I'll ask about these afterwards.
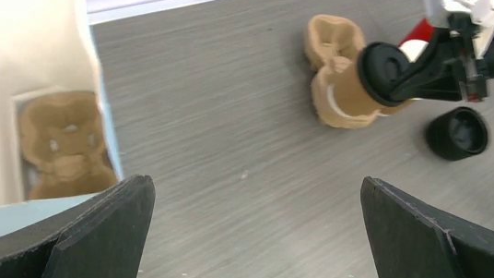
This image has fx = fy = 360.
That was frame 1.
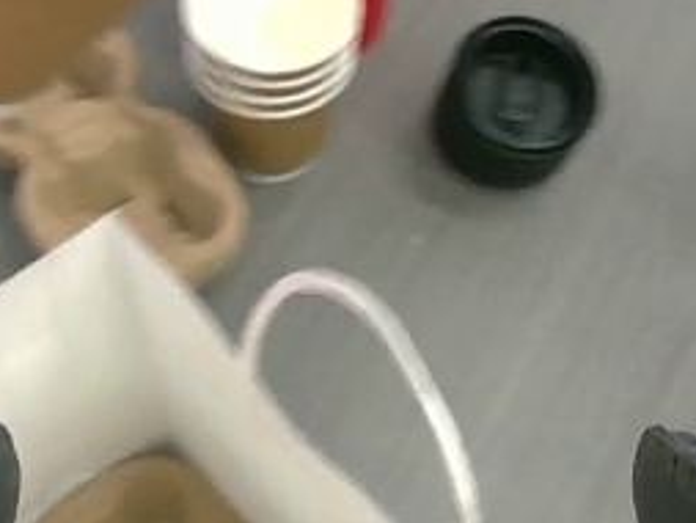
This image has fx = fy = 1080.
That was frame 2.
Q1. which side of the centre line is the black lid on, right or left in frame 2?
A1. right

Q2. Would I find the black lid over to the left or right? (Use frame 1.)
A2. right

